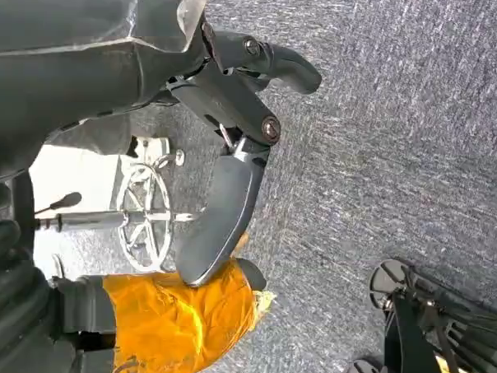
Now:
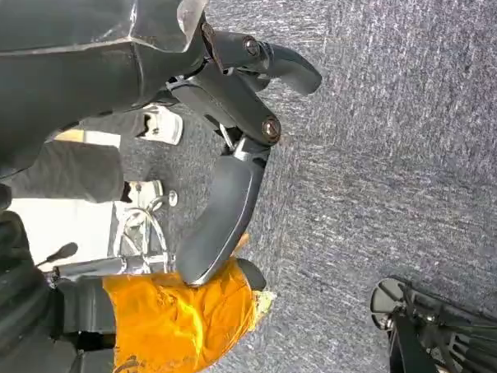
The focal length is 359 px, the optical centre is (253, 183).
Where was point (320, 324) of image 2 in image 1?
[316, 297]
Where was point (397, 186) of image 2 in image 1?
[413, 168]
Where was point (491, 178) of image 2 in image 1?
out of view
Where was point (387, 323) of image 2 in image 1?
[385, 303]
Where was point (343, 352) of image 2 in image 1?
[336, 325]
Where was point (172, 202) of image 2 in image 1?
[178, 162]
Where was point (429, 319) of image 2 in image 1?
[429, 303]
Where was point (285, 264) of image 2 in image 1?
[288, 235]
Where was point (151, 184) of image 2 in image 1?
[159, 141]
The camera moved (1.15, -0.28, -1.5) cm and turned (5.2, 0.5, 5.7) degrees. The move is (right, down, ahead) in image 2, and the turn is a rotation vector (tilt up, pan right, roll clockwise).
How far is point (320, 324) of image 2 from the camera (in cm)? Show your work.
In image 1: (316, 297)
Lens distortion: small
Without the rotation = (316, 297) rotated by (-5.2, -0.5, -5.7) degrees = (328, 327)
Disparity in x = 328 - 320 = 8 px, too small to triangulate
Depth ~ 65.3 cm
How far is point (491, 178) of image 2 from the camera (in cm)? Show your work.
In image 1: out of view, so can't triangulate
Depth ~ 47.4 cm
